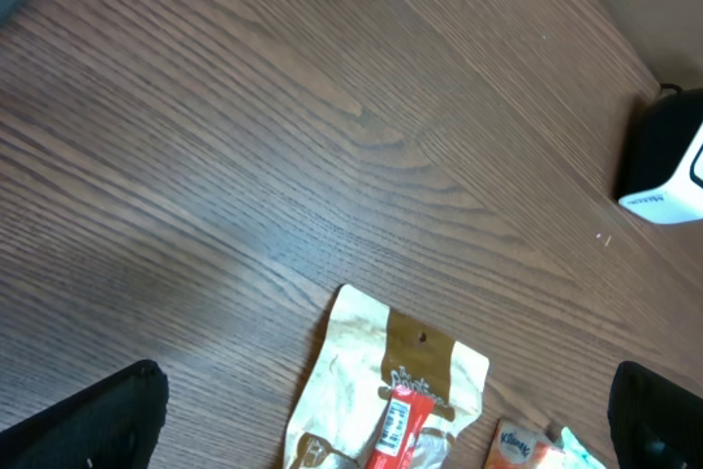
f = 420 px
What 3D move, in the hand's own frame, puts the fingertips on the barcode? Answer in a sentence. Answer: In the tool frame, the barcode is offset from the fingertips by 0.4 cm to the right, 16.5 cm down and 11.1 cm forward.
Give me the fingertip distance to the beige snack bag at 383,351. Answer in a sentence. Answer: The Euclidean distance from the gripper fingertips to the beige snack bag at 383,351 is 19.5 cm.
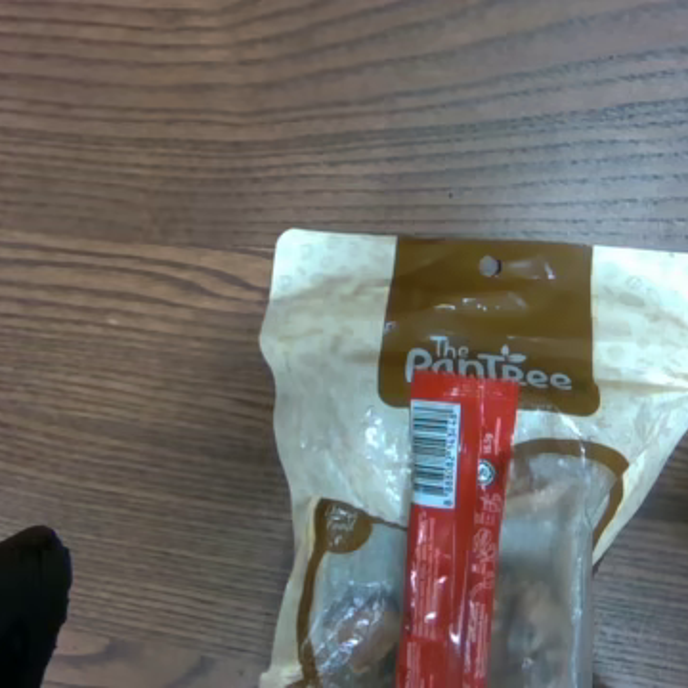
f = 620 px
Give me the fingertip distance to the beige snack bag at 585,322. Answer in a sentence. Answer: The Euclidean distance from the gripper fingertips to the beige snack bag is 13.8 cm.
